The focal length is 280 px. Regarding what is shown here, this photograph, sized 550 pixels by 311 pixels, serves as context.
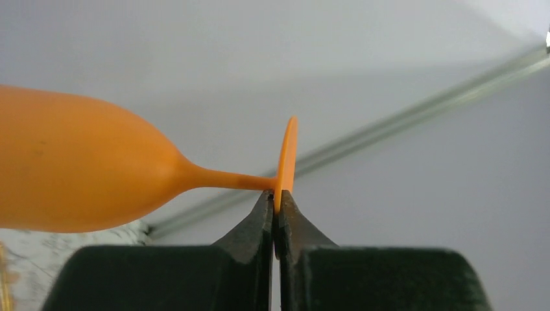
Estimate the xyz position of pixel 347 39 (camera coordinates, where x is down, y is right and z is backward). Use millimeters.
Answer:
(-187, 109, -439)

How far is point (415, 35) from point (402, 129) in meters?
0.19

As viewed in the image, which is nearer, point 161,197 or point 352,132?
point 161,197

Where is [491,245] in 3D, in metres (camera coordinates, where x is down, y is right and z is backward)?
(0.147, 0.362, -0.469)

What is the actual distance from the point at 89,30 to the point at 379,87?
1.536ft

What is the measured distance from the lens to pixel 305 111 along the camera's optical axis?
53.8 centimetres

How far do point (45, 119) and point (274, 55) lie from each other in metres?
0.36

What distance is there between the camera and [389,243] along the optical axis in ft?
1.69

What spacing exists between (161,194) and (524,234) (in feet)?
1.88

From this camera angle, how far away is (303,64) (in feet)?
1.51

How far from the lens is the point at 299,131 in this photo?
0.58 metres

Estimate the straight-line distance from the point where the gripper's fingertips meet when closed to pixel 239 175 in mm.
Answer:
22

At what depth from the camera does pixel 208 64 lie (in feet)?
1.41

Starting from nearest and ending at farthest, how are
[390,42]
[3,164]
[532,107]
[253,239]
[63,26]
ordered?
[253,239] → [3,164] → [63,26] → [390,42] → [532,107]

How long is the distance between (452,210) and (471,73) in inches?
10.53

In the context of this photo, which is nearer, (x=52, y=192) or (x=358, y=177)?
(x=52, y=192)

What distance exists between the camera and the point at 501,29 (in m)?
0.47

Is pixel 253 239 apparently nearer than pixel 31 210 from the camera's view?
Yes

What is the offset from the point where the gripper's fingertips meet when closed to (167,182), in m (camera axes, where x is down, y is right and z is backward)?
(-0.006, -0.057, 0.004)

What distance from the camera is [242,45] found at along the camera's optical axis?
1.367 feet

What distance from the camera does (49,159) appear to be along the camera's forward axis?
0.13m

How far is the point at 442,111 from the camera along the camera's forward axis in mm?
551

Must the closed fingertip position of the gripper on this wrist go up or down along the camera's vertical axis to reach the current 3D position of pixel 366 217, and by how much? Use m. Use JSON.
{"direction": "down", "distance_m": 0.094}

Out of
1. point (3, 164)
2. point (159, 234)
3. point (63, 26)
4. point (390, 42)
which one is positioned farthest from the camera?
point (159, 234)

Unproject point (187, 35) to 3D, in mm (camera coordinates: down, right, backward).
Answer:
(-173, -126, -391)

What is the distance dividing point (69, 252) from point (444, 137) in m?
0.75

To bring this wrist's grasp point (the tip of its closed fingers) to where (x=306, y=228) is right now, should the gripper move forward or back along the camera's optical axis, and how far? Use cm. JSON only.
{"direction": "back", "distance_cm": 6.0}
